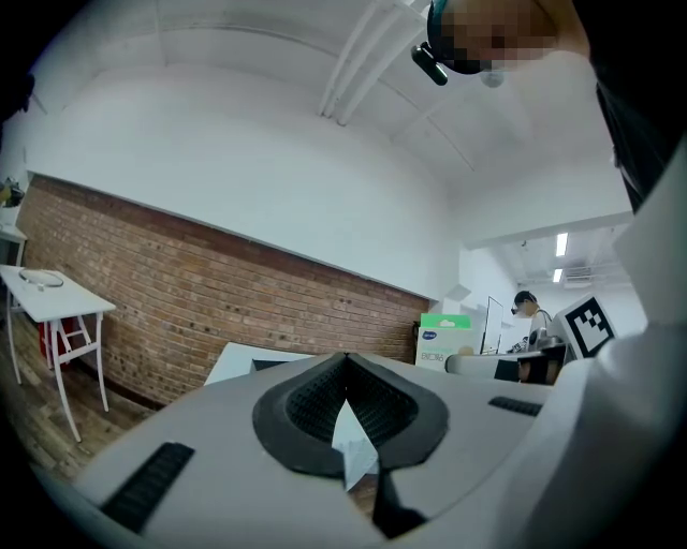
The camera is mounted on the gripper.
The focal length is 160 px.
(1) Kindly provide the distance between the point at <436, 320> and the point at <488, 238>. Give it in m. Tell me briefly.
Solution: Taking depth into account, the point at <436, 320> and the point at <488, 238> are 1.997 m apart.
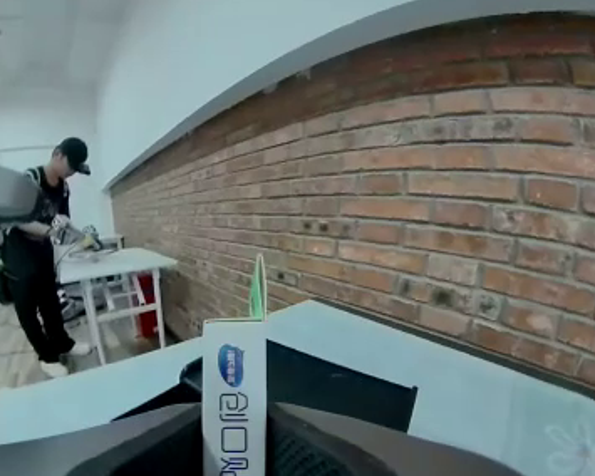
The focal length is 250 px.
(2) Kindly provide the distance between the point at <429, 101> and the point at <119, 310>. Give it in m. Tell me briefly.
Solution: Taking depth into account, the point at <429, 101> and the point at <119, 310> are 1.413 m apart.
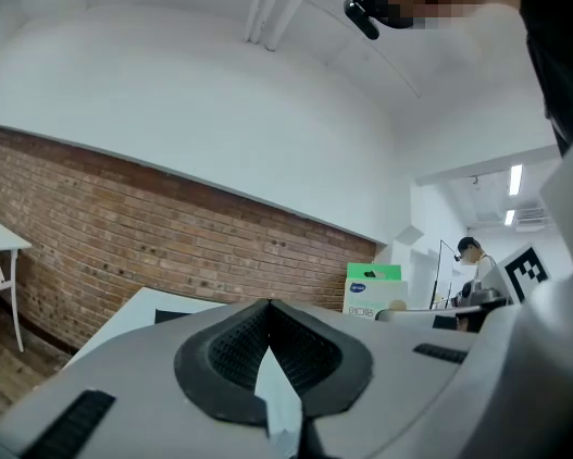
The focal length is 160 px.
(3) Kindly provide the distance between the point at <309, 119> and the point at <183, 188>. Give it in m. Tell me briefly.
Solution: Taking depth into account, the point at <309, 119> and the point at <183, 188> are 1.047 m apart.
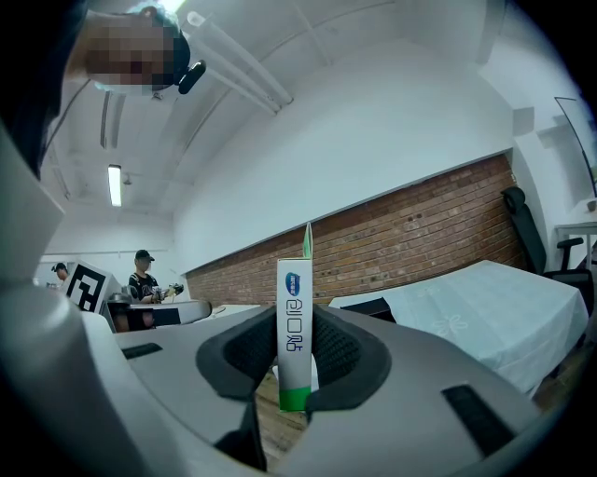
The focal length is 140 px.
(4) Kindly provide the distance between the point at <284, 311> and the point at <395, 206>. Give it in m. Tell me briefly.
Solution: Taking depth into account, the point at <284, 311> and the point at <395, 206> are 1.124 m apart.
